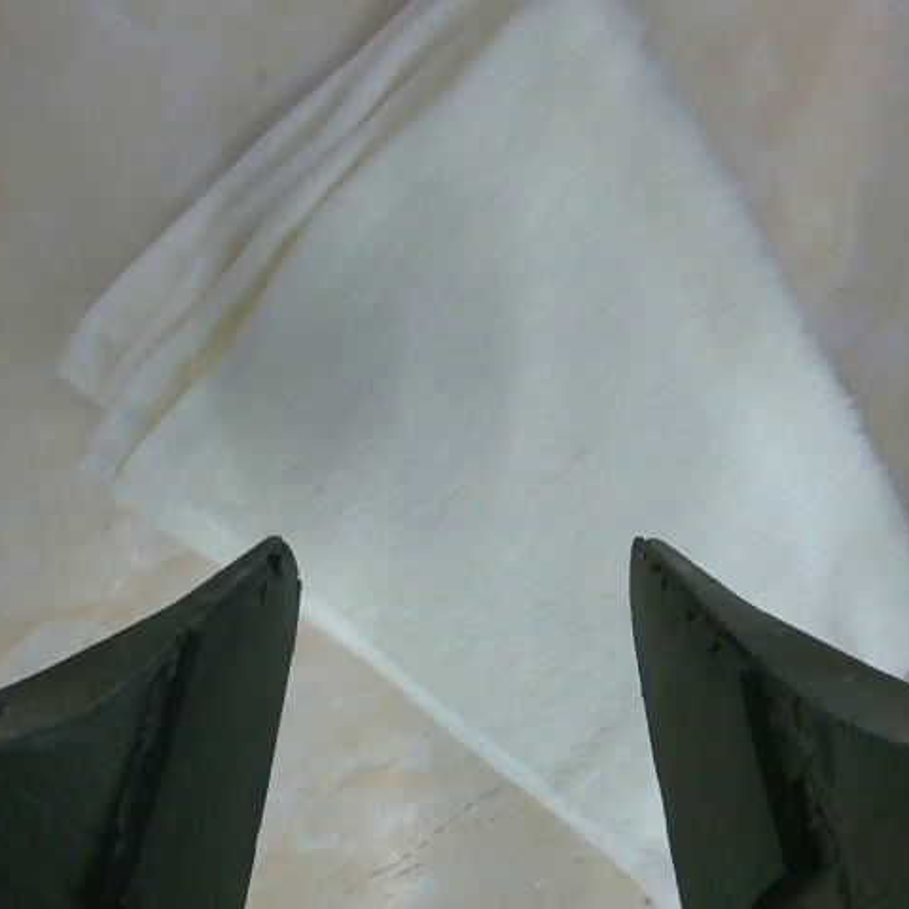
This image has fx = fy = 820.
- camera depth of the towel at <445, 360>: 0.213 m.
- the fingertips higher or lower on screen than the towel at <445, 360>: Lower.
